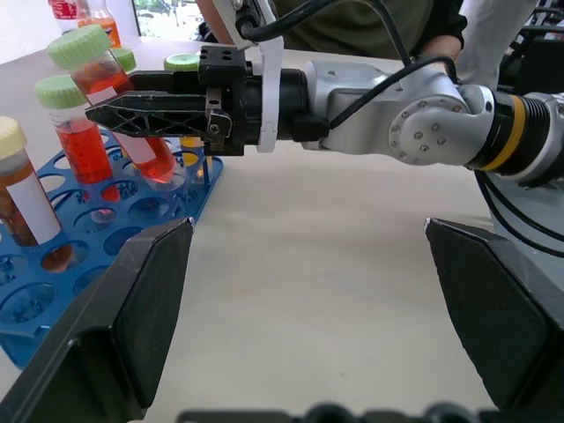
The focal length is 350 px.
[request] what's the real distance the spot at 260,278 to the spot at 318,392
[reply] I'd say 94 millimetres.
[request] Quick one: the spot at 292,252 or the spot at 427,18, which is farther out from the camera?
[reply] I think the spot at 427,18.
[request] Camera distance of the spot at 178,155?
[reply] Maybe 304 millimetres.
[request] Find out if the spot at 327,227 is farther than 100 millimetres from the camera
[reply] Yep.
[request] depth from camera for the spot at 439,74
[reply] Close to 234 millimetres.
